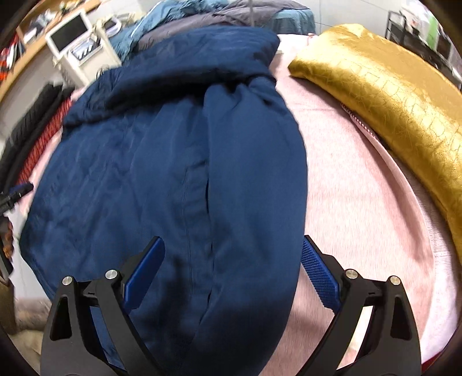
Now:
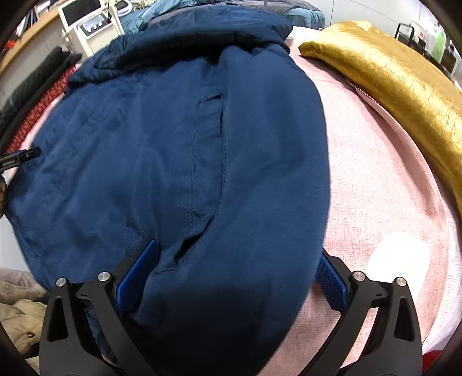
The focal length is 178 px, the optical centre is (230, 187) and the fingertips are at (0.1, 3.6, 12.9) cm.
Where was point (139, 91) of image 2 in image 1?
[131, 141]
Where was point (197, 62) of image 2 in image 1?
[183, 104]
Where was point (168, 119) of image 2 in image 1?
[161, 186]
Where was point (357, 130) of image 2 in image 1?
[348, 174]
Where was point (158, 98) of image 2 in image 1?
[149, 155]
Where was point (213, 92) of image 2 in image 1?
[198, 156]
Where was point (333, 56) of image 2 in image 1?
[324, 79]
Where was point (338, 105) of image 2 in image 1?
[330, 143]
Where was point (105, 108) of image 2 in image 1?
[102, 161]
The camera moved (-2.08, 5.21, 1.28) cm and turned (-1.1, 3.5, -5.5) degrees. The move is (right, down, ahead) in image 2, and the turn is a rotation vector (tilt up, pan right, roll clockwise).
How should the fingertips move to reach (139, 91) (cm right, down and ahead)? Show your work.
In image 1: (131, 141)
Lens distortion: too large to triangulate
Depth by eye ≈ 20.8 cm
Right of the camera ≈ -13.3 cm
Down from the camera ≈ -14.1 cm
From the fingertips = (right, down, depth) − fingertips = (-13.3, -14.1, 20.8) − (0.1, 3.6, 12.9) = (-13.4, -17.7, 7.9) cm
Would closing now pinch that exact spot? no
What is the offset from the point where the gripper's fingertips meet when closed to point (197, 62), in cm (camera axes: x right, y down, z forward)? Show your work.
In image 1: (183, 104)
Lens distortion: too large to triangulate
Depth by eye ≈ 20.3 cm
Right of the camera ≈ -4.7 cm
Down from the camera ≈ -17.7 cm
From the fingertips = (right, down, depth) − fingertips = (-4.7, -17.7, 20.3) − (0.1, 3.6, 12.9) = (-4.8, -21.3, 7.4) cm
Would closing now pinch that exact spot? no
